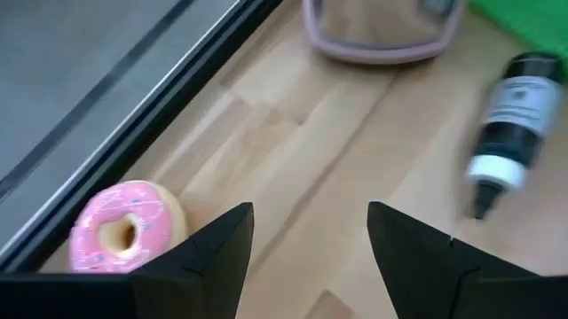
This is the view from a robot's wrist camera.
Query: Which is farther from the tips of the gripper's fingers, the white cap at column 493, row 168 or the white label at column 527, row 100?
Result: The white label
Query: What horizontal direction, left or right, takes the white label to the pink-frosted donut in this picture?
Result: Left
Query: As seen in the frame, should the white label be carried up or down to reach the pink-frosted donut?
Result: Down
